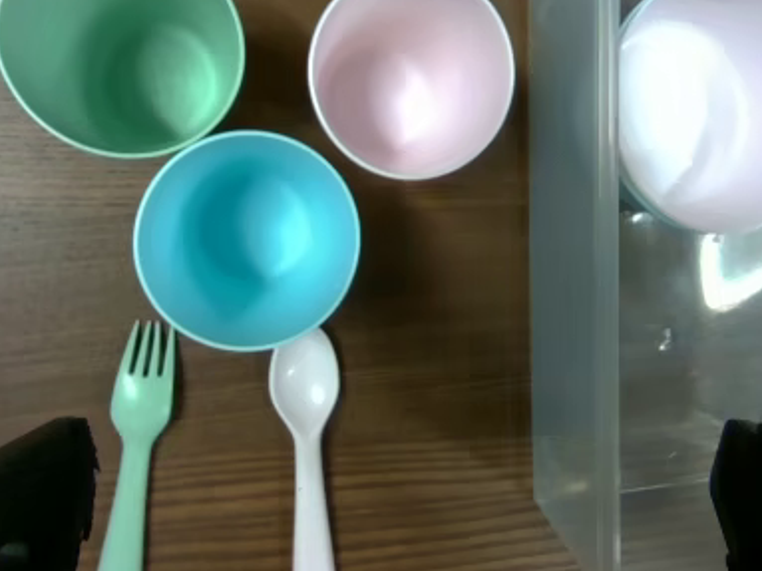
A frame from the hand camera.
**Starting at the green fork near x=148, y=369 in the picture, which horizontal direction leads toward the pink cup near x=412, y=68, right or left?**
right

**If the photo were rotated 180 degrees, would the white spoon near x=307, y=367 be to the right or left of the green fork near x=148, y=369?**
left

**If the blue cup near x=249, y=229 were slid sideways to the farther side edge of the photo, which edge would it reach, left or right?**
right

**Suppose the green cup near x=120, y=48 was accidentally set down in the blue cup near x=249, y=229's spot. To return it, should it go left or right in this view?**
left

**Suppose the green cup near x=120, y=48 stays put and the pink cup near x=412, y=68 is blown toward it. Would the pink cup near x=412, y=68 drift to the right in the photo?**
no

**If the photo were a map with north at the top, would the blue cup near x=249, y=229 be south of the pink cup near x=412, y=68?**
yes

